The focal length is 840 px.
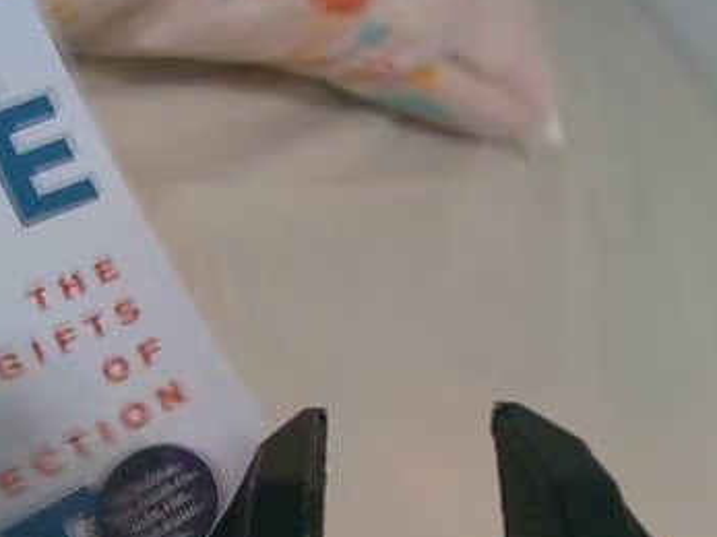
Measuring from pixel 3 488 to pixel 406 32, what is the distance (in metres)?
0.30

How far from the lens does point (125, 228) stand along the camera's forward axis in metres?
0.24

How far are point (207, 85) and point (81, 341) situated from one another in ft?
0.72

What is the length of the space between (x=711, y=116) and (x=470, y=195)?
15.62 inches

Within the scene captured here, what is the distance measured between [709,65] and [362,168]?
0.51 meters

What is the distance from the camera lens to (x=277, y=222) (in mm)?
391

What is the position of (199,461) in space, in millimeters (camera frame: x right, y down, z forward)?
(-40, 48, 207)

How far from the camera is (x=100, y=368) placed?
8.67 inches

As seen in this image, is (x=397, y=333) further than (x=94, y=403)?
Yes

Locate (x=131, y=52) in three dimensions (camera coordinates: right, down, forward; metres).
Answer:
(-0.094, -0.089, 0.355)

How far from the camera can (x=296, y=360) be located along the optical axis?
346mm

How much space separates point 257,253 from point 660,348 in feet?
0.88

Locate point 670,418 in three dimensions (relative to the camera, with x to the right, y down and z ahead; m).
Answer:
(0.173, 0.084, 0.470)

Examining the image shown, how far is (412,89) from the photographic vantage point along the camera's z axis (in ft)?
1.51

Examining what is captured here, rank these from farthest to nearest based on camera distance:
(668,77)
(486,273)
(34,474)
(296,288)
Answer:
(668,77), (486,273), (296,288), (34,474)

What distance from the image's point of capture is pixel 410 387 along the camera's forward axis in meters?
0.37

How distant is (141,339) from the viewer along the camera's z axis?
0.23 metres

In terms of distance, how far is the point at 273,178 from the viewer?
408 mm

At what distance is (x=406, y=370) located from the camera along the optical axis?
14.90 inches

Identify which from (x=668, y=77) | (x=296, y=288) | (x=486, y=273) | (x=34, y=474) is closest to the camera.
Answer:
(x=34, y=474)

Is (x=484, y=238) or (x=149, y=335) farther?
(x=484, y=238)

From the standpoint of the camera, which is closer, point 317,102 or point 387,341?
point 387,341

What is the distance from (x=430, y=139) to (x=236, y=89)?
130mm
